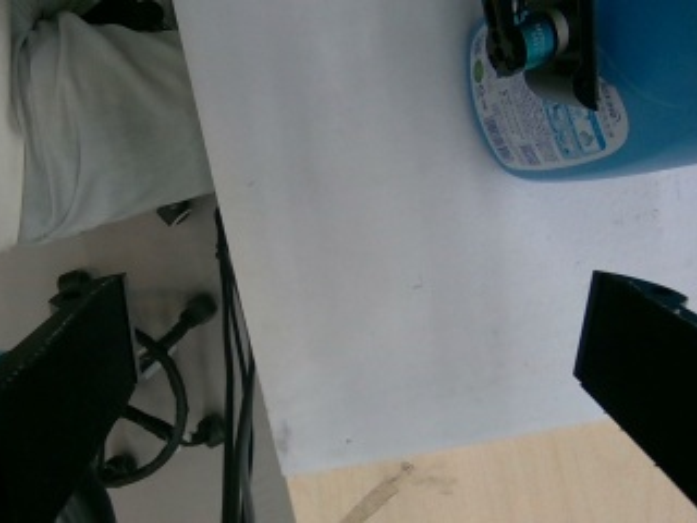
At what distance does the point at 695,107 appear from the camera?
12.5cm

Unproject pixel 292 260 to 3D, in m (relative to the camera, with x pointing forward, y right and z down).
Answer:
(0.262, -0.031, -0.001)

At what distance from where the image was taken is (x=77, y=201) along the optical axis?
14.29 inches

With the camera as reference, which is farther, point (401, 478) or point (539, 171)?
point (401, 478)

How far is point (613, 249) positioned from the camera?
277mm

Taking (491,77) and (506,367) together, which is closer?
(491,77)

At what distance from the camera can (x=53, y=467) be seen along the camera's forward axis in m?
0.066

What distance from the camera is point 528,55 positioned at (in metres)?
0.148

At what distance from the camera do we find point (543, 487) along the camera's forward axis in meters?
0.309

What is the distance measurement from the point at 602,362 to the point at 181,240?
0.879 m

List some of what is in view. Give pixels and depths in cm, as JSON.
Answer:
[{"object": "bottle", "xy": [671, 99], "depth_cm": 13.1}]

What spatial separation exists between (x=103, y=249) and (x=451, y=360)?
81.0 cm

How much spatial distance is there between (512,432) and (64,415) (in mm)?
271

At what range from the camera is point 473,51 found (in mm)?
241

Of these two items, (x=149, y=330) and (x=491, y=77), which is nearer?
(x=491, y=77)

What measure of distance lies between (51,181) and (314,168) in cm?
23.1

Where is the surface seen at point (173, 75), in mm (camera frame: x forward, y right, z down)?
(375, -144, -153)

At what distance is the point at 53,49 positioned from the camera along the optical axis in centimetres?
34.7
